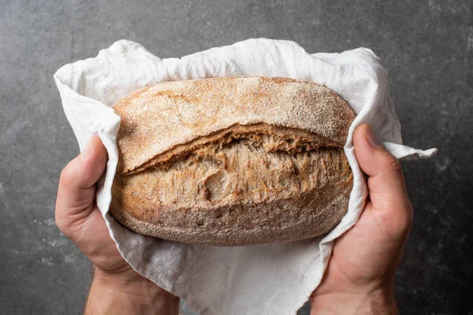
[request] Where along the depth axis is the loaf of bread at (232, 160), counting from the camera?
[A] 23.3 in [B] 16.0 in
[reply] A
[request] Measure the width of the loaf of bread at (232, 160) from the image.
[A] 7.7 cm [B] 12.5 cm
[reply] B
